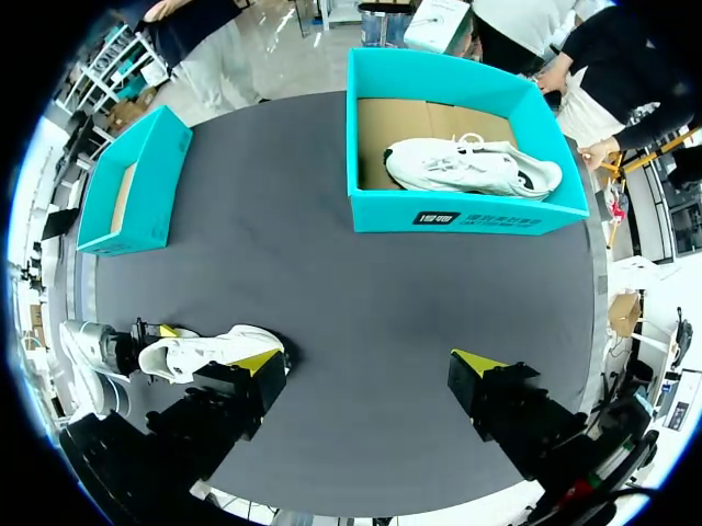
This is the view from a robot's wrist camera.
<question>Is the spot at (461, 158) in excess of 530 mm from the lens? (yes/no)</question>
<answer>No.</answer>
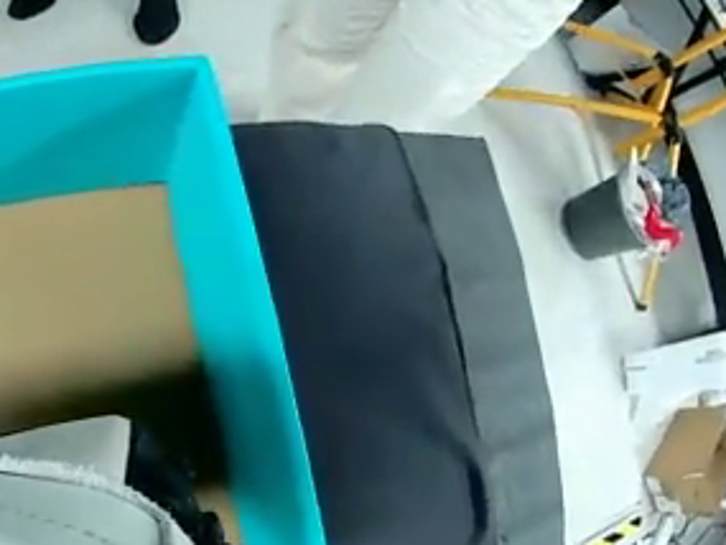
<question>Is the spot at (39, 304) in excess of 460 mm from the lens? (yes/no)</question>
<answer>No.</answer>
